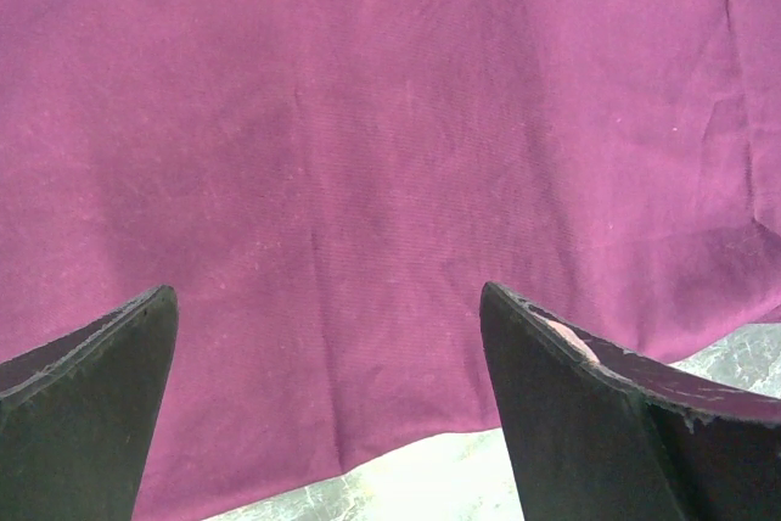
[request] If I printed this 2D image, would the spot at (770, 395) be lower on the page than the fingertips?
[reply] yes
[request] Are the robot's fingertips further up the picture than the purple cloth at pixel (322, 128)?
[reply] no
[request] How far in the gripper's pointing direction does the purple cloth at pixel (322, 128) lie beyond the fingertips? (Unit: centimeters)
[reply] 15.2 centimeters
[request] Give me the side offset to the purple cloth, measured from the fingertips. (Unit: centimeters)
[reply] left 0.3 centimeters
